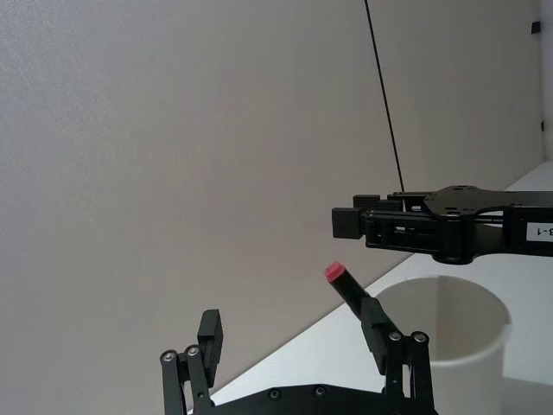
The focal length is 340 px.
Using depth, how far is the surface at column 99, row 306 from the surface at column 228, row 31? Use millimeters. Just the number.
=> 281
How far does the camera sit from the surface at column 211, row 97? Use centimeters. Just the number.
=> 32.8
